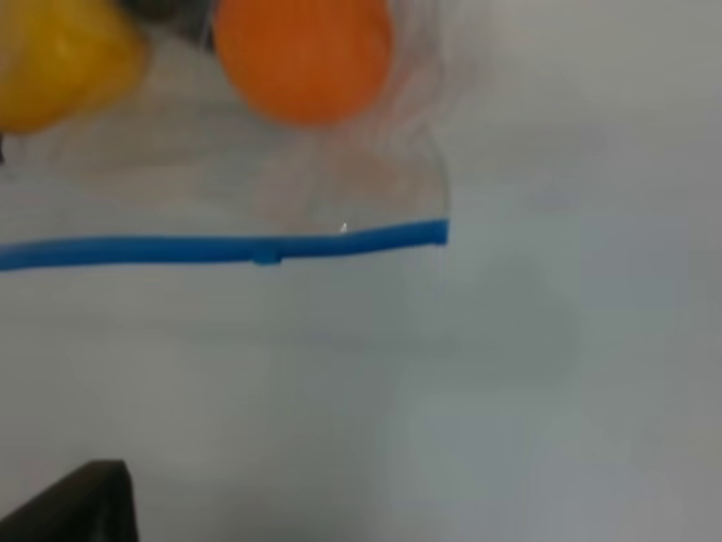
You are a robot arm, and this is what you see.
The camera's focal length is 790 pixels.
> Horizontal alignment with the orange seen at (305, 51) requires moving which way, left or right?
left
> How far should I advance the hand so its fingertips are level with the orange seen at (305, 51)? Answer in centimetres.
25.6
